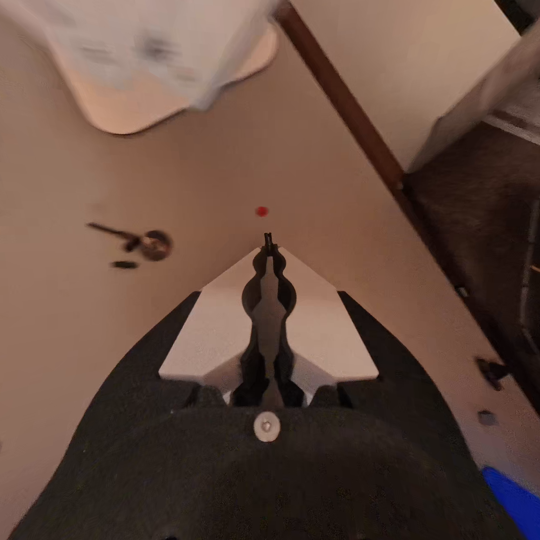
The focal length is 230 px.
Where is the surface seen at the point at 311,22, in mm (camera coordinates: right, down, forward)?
(36, -215, 196)

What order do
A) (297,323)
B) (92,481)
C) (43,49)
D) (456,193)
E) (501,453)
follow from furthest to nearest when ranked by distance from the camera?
1. (43,49)
2. (501,453)
3. (456,193)
4. (297,323)
5. (92,481)

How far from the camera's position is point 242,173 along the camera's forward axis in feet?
0.602

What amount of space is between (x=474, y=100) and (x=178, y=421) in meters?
0.220

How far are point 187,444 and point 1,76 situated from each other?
31.3 centimetres

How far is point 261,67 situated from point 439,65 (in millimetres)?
153

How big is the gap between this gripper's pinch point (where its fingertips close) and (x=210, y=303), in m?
0.074

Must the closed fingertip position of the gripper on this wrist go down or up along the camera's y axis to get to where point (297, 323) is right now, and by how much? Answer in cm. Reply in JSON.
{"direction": "down", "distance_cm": 3.4}

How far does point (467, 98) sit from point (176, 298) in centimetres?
25.0

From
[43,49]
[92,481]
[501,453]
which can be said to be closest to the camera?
[92,481]

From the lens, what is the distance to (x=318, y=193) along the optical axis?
0.184m

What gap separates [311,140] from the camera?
0.187 metres

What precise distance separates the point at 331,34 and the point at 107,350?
317 millimetres

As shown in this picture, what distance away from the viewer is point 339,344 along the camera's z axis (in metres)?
0.072

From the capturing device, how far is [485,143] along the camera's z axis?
117mm

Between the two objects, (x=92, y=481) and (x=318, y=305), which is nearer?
(x=92, y=481)

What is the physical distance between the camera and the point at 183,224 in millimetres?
179

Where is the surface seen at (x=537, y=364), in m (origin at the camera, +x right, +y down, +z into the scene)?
(0.180, 0.064, 0.153)

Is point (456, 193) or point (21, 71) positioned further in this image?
point (21, 71)

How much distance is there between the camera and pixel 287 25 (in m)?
0.196

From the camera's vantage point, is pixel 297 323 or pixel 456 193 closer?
pixel 297 323

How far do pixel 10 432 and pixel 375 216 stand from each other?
31.4 cm

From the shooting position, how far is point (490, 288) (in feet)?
0.512

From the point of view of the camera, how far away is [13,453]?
160 millimetres

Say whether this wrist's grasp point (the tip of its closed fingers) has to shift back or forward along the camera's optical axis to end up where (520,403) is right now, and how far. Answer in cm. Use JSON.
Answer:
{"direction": "forward", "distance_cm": 1.9}

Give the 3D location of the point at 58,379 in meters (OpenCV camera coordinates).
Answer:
(-0.155, 0.080, 0.166)

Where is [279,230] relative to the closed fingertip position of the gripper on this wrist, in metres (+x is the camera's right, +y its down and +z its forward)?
(0.007, -0.017, 0.028)
